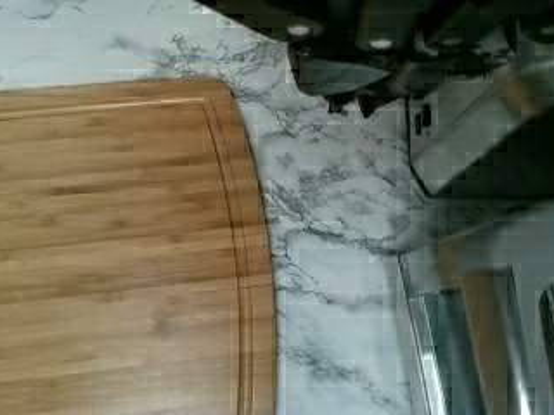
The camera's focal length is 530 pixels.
<question>How far into the scene is point x=219, y=189, counting from the camera in centimeters?</question>
<answer>Estimated at 39.5 cm.</answer>
<question>How far off is point x=476, y=246 from whoever took this picture in centimeters?</question>
<answer>Its depth is about 19.7 cm.</answer>
<question>how about point x=16, y=35, is it farther than 22 cm from the camera</question>
<answer>Yes.</answer>
<question>Find the real distance, not the image one, between point x=476, y=246 and point x=194, y=33. Use centimeters.</question>
<answer>I get 32.6 cm.</answer>
<question>Give me the depth of point x=26, y=108. Use centimeters.</question>
<answer>I'd estimate 39.7 cm.</answer>
<question>What's the depth to point x=499, y=185 in centimeters?</question>
<answer>Maybe 39.3 cm.</answer>
